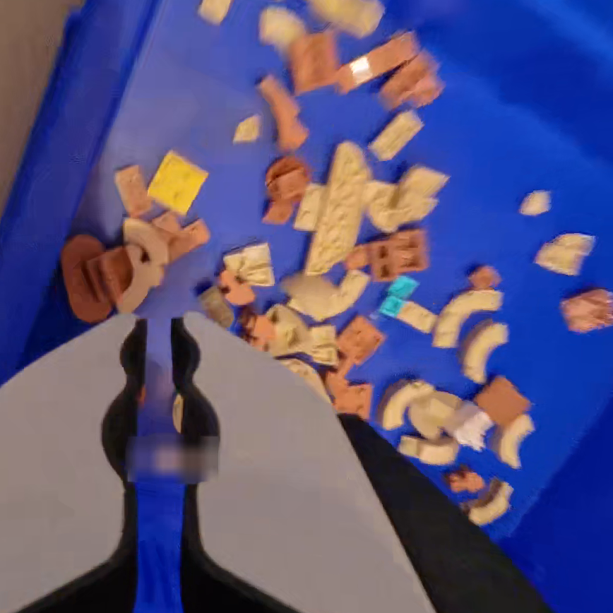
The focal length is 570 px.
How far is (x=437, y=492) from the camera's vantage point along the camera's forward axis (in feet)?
0.284

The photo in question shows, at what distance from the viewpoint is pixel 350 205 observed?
0.744 feet

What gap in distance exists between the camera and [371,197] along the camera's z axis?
0.756 feet

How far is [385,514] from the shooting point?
0.080 metres

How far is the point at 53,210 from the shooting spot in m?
0.142

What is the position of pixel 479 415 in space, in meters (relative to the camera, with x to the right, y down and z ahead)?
(0.068, 0.049, 0.268)

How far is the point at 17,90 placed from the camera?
0.174 meters

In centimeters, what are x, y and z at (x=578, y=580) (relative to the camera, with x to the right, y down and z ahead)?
(11.6, 12.6, 28.6)

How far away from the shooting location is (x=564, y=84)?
0.728 feet

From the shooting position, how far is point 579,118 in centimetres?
24.2

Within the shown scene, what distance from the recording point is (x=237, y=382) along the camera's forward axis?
0.335 ft
